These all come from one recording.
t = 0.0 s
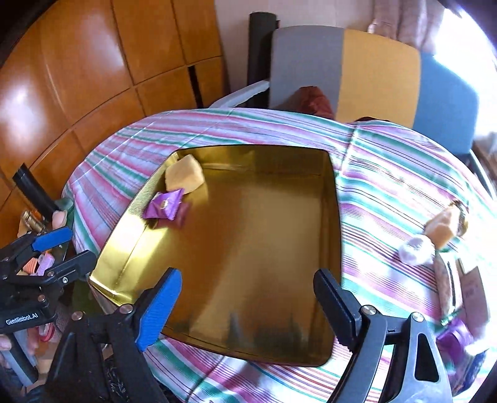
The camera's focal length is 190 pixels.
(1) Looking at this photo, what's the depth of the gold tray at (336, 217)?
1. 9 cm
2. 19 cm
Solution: 2
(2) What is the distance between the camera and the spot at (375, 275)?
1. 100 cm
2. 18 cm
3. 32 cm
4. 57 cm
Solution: 2
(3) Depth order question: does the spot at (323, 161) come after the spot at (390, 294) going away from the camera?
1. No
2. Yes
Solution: 2
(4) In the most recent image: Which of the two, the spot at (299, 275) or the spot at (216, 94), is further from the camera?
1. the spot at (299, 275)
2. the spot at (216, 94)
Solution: 2
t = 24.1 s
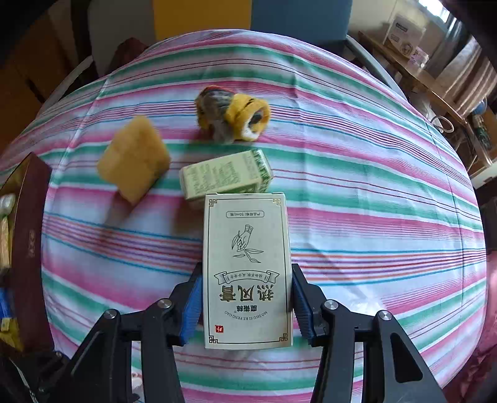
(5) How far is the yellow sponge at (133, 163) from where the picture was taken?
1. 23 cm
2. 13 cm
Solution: 2
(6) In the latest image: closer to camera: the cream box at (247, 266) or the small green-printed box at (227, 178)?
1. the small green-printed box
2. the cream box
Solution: 2
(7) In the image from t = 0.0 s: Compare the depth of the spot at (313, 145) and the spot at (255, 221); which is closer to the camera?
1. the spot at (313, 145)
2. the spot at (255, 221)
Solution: 2
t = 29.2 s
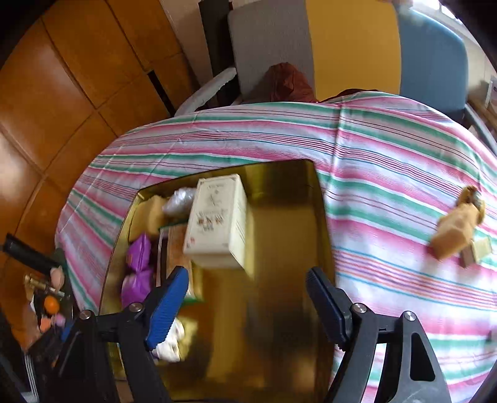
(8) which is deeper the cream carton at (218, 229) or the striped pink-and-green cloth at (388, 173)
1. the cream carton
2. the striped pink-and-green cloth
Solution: 2
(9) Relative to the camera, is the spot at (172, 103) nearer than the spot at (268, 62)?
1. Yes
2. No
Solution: 2
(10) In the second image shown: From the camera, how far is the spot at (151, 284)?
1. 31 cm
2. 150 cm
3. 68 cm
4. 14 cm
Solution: 4
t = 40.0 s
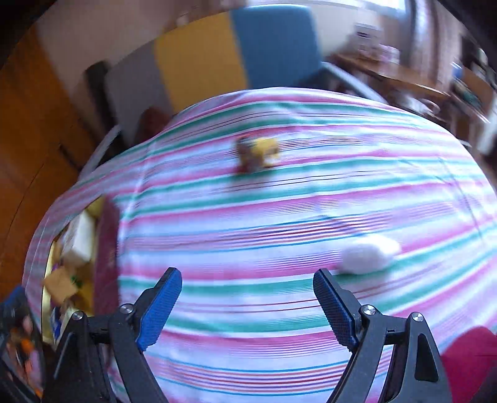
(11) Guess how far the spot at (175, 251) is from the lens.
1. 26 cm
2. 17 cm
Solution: 1
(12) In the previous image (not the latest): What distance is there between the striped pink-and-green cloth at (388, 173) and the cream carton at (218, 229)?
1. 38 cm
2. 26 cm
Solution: 2
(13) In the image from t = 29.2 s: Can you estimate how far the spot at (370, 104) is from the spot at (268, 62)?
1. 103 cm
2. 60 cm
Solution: 2
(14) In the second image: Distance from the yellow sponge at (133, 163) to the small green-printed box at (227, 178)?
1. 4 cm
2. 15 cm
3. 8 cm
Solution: 3
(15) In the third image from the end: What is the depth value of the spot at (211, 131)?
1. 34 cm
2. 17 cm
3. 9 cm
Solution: 2
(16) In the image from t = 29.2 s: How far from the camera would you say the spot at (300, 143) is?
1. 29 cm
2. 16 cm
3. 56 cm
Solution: 1
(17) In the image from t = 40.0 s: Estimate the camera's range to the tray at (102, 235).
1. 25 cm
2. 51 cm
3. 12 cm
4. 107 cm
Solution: 1
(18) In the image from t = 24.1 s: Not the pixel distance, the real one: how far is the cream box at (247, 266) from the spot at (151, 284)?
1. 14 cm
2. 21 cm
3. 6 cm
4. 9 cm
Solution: 4
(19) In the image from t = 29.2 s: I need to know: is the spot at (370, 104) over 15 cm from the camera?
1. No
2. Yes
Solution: 2
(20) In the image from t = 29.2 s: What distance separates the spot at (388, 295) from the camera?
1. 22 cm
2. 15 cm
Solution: 2
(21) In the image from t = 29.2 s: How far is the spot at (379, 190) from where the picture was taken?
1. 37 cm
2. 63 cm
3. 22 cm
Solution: 3
